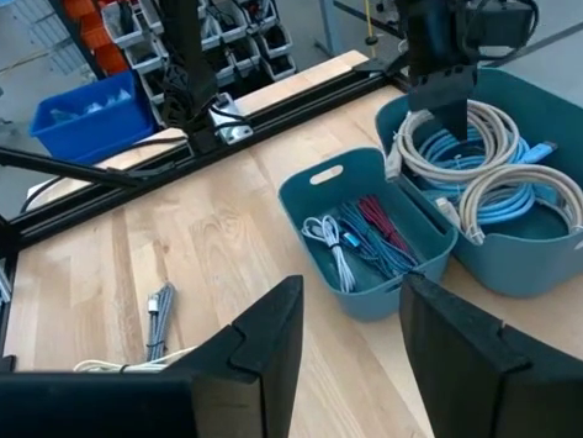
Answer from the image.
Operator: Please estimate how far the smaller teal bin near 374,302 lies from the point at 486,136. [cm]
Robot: 26.0 centimeters.
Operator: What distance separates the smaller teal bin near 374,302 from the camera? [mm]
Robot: 396 millimeters.
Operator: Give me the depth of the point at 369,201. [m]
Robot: 0.532 meters.
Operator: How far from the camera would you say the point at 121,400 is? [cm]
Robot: 3.6 centimeters.
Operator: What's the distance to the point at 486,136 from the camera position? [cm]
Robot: 48.3 centimeters.
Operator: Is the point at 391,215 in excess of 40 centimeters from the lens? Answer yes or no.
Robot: Yes.
